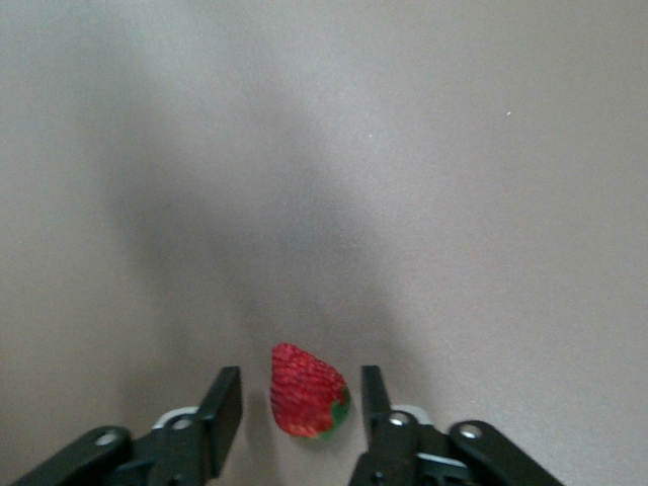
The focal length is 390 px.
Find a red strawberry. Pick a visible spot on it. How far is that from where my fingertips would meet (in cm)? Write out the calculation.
Where the fingertips would meet: pixel (300, 387), depth: about 16.4 cm
Red strawberry: pixel (309, 392), depth: about 15.8 cm
Ahead = object depth - fingertip depth = 15.8 - 16.4 = -0.6 cm
Right of the fingertips: about 0.4 cm
Down from the fingertips: about 0.0 cm
Straight-line distance = sqrt(ahead^2 + right^2 + down^2) = sqrt((-0.6)^2 + 0.4^2 + 0.0^2) = 0.7 cm
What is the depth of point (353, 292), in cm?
17.9
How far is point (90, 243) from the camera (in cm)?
20.7
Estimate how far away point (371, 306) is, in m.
0.177
